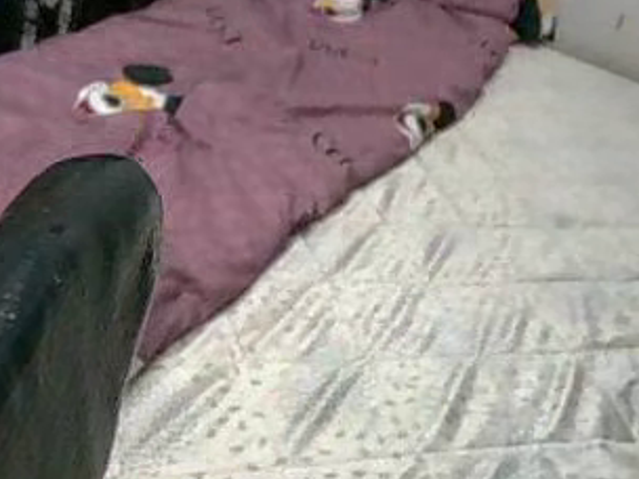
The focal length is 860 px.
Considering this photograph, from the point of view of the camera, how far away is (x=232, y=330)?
642 millimetres

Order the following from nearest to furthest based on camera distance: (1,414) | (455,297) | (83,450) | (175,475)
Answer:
1. (1,414)
2. (83,450)
3. (175,475)
4. (455,297)

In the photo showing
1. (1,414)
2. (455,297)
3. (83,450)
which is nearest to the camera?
(1,414)

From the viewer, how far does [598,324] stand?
2.450ft

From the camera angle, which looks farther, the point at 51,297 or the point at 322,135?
the point at 322,135

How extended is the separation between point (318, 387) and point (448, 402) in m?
0.10

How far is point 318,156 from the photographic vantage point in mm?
836

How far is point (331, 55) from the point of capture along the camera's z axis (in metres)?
1.03

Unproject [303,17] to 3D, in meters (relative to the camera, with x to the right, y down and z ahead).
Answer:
(-0.021, -0.290, 1.105)

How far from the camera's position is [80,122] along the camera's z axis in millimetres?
805

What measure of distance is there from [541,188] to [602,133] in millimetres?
222

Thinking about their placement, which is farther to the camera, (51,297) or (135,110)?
(135,110)

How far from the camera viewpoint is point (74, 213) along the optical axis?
8.3 centimetres

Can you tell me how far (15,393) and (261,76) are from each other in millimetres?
901

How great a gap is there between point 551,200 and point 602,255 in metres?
0.10

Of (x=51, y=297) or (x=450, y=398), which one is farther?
(x=450, y=398)

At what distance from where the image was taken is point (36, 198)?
3.39 inches

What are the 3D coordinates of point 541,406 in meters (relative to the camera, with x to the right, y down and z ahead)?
(0.166, 0.125, 0.644)

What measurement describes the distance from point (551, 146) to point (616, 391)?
0.43 meters

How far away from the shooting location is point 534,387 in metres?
0.66

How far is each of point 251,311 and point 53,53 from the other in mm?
424

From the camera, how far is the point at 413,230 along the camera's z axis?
0.81 metres

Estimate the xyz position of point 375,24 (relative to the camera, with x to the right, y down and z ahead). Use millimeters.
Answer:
(75, -292, 1138)
